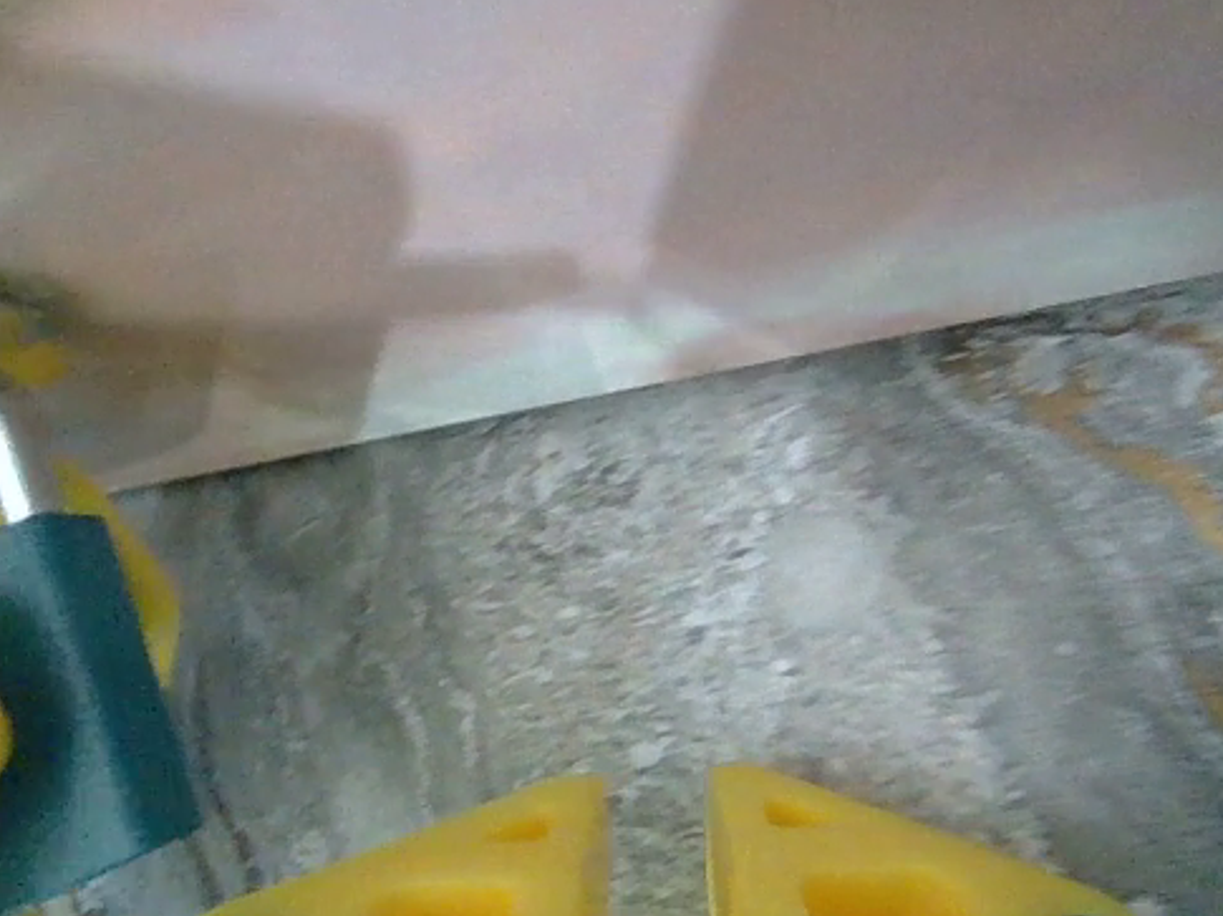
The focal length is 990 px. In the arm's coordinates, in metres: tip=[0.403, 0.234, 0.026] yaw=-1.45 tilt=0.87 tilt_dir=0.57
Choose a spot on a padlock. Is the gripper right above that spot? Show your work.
Padlock: at (97, 791)
Going straight down, the gripper lands at: (693, 814)
Gap right in the picture ≈ -0.023 m
Gap up in the picture ≈ 0.003 m
Picture right, in the arm's axes = (cos(yaw), sin(yaw)) = (cos(-1.45), sin(-1.45)) = (0.121, -0.993)
Picture up, in the arm's axes = (-sin(yaw), cos(yaw)) = (0.993, 0.121)
Move = gap right * picture right + gap up * picture up = -0.023 * (0.121, -0.993) + 0.003 * (0.993, 0.121) = (0.000, 0.023) m
Target = tip + move = (0.403, 0.234) + (0.000, 0.023) = (0.403, 0.257) m
Length of the move = sqrt(0.000^2 + 0.023^2) = 0.023 m
Lined up (within 0.02 m)? 0.023 >= 0.02, so no
